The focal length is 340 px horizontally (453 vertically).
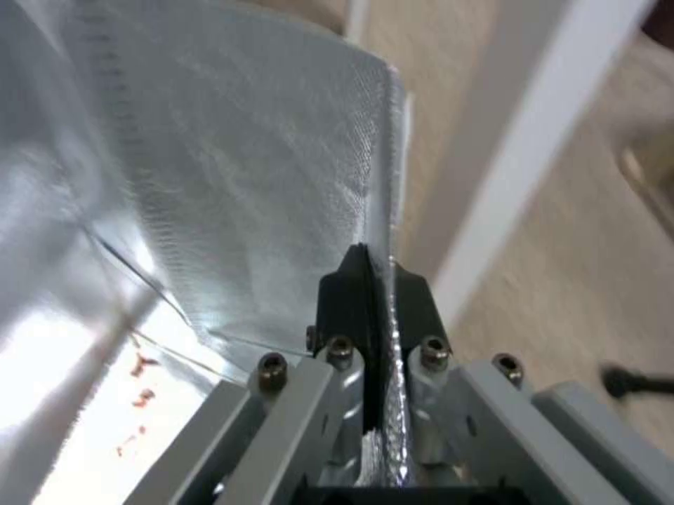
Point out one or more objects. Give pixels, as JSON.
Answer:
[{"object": "thin foil wall", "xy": [231, 175]}]

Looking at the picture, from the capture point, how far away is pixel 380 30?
23.84 inches
